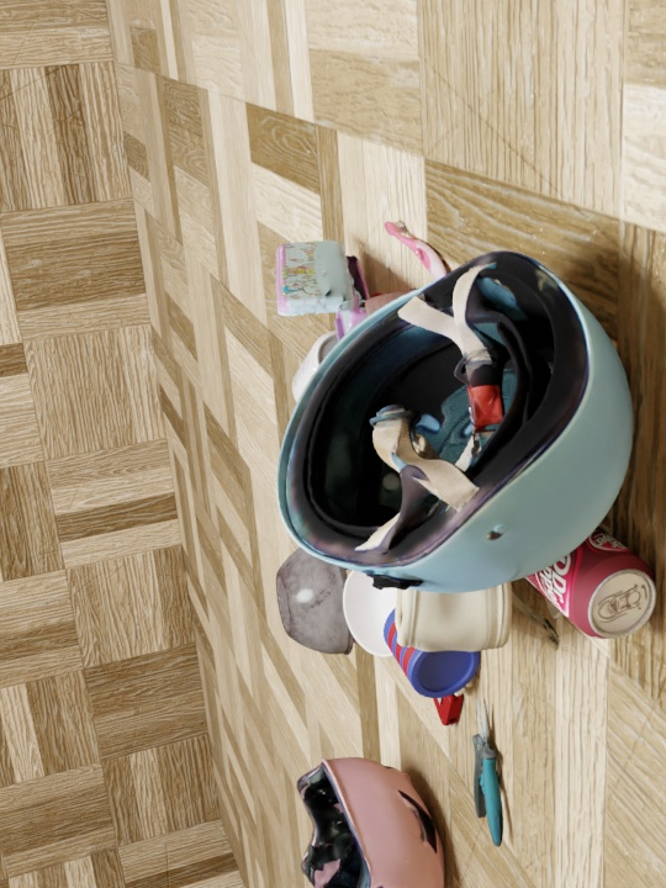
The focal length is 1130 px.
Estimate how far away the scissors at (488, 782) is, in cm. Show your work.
Edges: (481, 701), (492, 843)
Real span parallel to the image plane ≈ 14.3 cm
Apparent span = √((492 − 481)² + (843 − 701)²) = 142 px
Depth = focal length × real span ÷ apparent span = 1130 × 14.3 ÷ 142 = 113.8 cm
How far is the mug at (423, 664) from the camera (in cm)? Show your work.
Edges: (382, 629), (476, 676)
Real span parallel to the image plane ≈ 10.6 cm
Apparent span = √((476 − 382)² + (676 − 629)²) = 105 px
Depth = focal length × real span ÷ apparent span = 1130 × 10.6 ÷ 105 = 114.1 cm
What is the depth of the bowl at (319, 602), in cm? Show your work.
Edges: (302, 550), (312, 650)
Real span parallel to the image plane ≈ 11.9 cm
Apparent span = √((312 − 302)² + (650 − 550)²) = 100 px
Depth = focal length × real span ÷ apparent span = 1130 × 11.9 ÷ 100 = 134.5 cm
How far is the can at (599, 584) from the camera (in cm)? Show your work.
Edges: (566, 555), (641, 628)
Real span parallel to the image plane ≈ 7.4 cm
Apparent span = √((641 − 566)² + (628 − 555)²) = 105 px
Depth = focal length × real span ÷ apparent span = 1130 × 7.4 ÷ 105 = 79.6 cm
